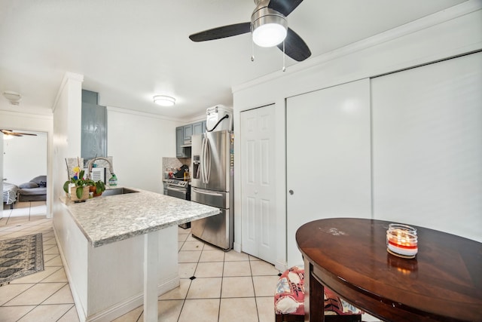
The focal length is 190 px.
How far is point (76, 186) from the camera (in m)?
1.75
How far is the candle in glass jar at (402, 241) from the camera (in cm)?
76.4
